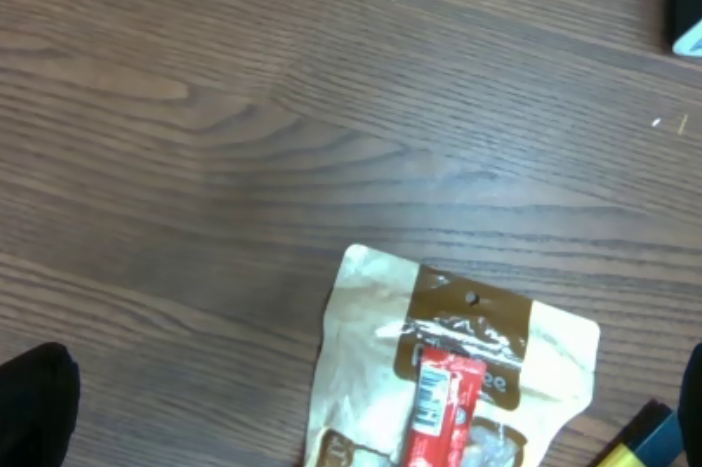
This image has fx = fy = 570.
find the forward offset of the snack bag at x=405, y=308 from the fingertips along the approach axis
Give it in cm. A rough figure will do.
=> 18 cm along the approach axis.
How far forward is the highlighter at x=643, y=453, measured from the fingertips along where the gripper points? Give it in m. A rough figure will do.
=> That'd be 0.14 m.
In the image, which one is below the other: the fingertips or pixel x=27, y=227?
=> In the image, the fingertips are below pixel x=27, y=227.
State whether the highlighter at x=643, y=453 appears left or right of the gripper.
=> Right!
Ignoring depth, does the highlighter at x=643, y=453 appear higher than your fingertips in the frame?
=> No.
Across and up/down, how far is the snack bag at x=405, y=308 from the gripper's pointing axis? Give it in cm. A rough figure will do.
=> It's 2 cm right and 13 cm down in the gripper's frame.
